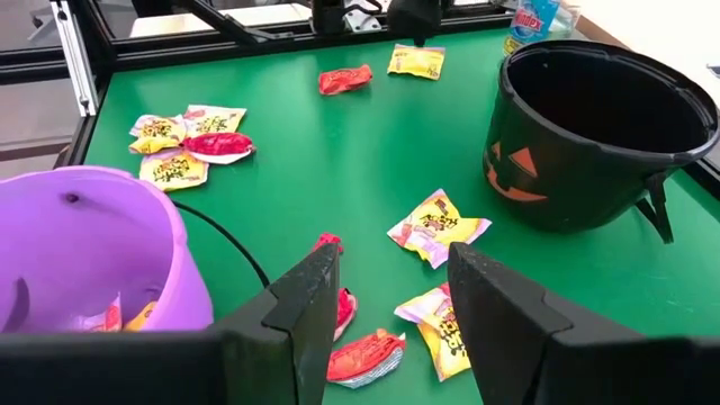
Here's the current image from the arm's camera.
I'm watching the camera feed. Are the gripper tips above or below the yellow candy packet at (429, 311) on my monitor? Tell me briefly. The gripper tips appear above the yellow candy packet at (429, 311) in the image.
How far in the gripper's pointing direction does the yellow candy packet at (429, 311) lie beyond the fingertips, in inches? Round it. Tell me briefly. Approximately 6 inches.
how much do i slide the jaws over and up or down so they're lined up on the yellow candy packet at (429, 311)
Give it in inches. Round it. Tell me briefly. 2 inches right and 6 inches down, then it's aligned.
